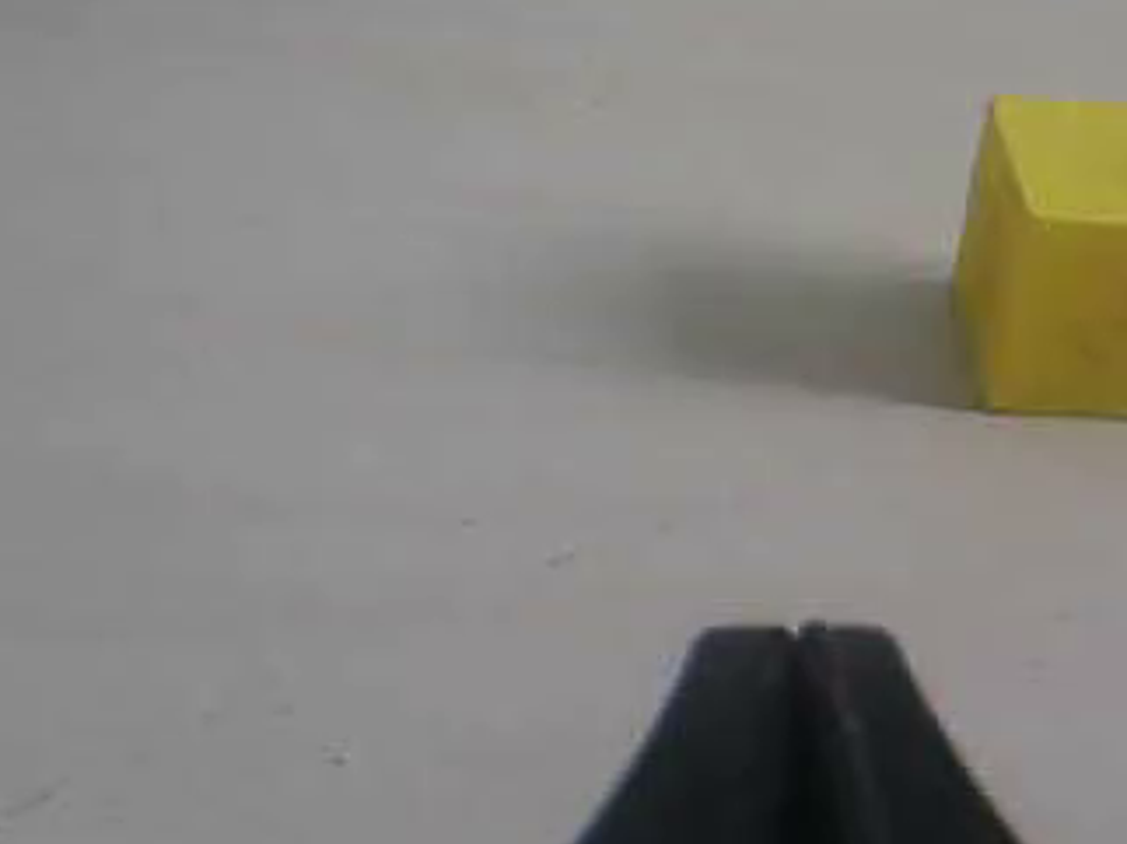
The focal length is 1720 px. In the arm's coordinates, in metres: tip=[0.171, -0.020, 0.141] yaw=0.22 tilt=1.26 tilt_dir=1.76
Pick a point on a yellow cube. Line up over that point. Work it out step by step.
Yellow cube: pixel (1111, 260)
Where the gripper would land: below the picture
Gap right in the picture ≈ 0.086 m
Gap up in the picture ≈ 0.245 m
Picture right, in the arm's axes = (cos(yaw), sin(yaw)) = (cos(0.22), sin(0.22)) = (0.976, 0.218)
Picture up, in the arm's axes = (-sin(yaw), cos(yaw)) = (-0.218, 0.976)
Move = gap right × picture right + gap up × picture up = 0.086 × (0.976, 0.218) + 0.245 × (-0.218, 0.976) = (0.031, 0.258) m
Target = tip + move = (0.171, -0.020) + (0.031, 0.258) = (0.202, 0.238) m
Length of the move = √(0.031² + 0.258²) = 0.260 m
Lined up to begin with (within 0.02 m)? 0.260 ≥ 0.02, so no
